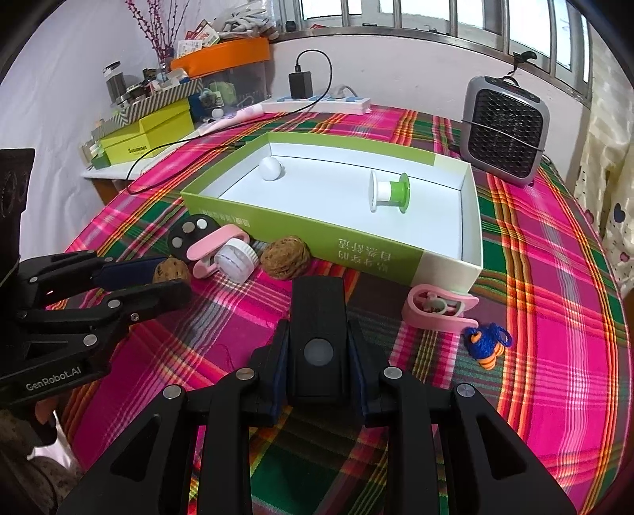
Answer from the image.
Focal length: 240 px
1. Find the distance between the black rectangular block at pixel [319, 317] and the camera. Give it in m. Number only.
0.111
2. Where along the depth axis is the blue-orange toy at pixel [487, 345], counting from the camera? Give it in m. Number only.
0.105
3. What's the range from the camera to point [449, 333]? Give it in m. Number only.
0.128
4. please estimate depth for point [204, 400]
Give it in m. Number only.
0.068
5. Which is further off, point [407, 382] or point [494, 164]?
point [494, 164]
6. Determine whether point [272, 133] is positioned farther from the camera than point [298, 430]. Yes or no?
yes
